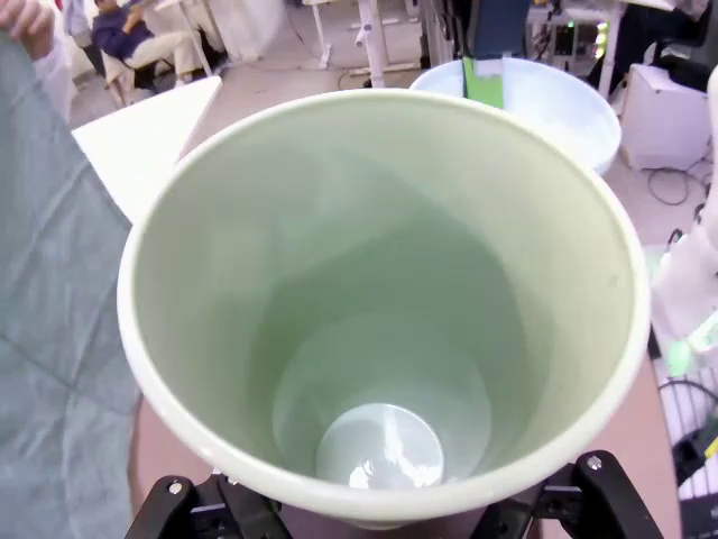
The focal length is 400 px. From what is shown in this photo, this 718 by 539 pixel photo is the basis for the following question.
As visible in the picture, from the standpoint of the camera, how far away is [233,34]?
10.722 feet

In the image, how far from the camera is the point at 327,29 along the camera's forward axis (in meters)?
3.518

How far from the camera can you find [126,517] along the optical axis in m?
0.355

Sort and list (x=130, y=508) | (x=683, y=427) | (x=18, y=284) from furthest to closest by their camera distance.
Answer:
(x=683, y=427) > (x=130, y=508) > (x=18, y=284)

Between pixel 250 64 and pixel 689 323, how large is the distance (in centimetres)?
387.8

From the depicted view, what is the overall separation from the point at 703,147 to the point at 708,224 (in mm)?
1892

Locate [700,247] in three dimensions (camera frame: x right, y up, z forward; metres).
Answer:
(0.456, 0.060, 0.416)

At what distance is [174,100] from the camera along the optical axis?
3.184 feet

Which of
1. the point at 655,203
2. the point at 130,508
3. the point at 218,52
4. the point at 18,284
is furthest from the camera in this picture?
the point at 218,52

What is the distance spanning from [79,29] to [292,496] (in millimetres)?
5842

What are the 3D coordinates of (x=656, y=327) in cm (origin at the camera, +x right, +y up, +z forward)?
(46.5, -5.7, 52.9)

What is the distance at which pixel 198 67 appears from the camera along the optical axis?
304.2 centimetres

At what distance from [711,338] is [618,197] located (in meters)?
1.496

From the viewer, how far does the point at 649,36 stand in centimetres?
158.2

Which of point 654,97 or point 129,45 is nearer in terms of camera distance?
point 654,97

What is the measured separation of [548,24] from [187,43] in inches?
111.91

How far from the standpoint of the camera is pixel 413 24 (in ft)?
10.378

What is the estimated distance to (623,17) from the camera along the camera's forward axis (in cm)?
155.4

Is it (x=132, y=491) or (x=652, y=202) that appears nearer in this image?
(x=132, y=491)

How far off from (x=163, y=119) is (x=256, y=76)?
102.69 inches

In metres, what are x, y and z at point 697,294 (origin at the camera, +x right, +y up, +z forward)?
(0.482, -0.004, 0.450)

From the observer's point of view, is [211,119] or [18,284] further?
[211,119]

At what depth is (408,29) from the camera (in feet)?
10.149
